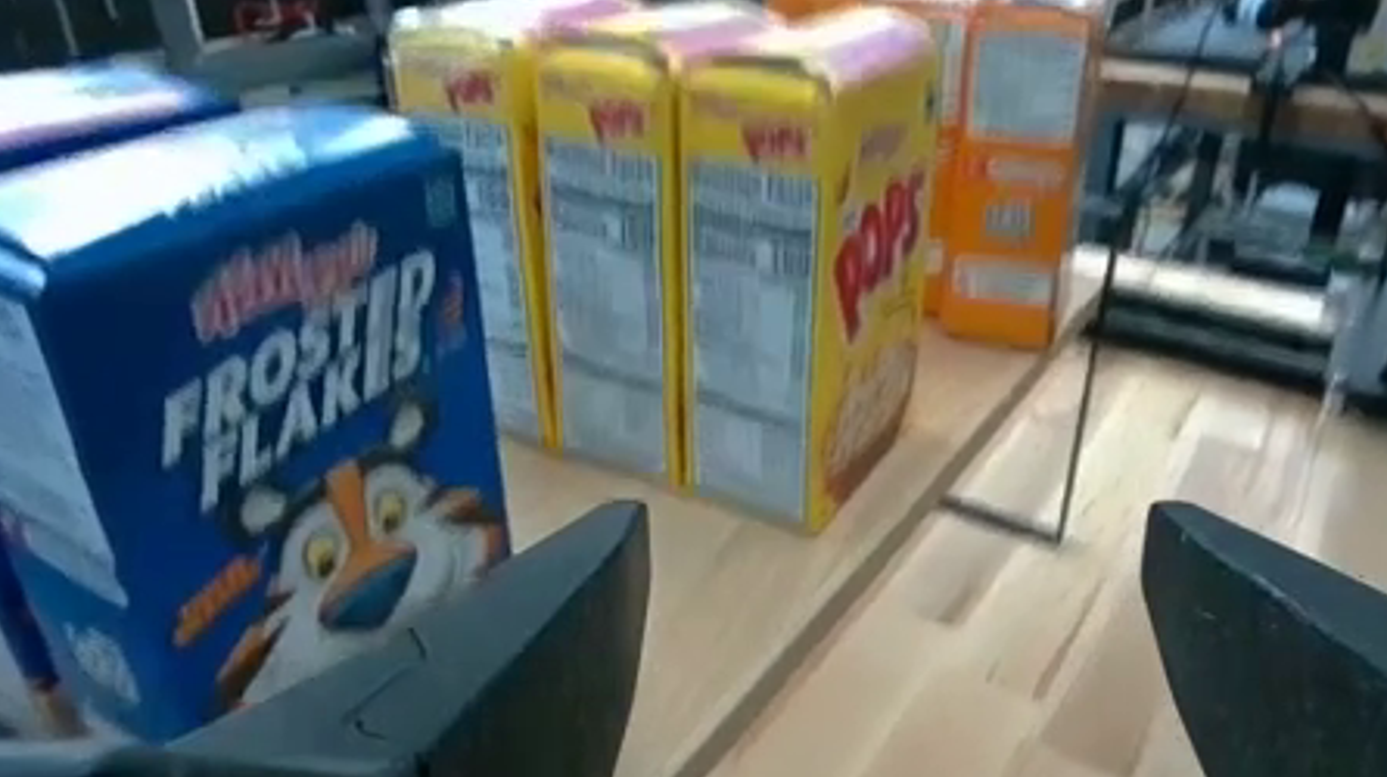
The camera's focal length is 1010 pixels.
The true length of the end yellow box at (807, 122), not its pixel size, is five inches.
Measured point to point, the blue cereal box at (194, 303) and the end yellow box at (807, 122) are five inches apart.
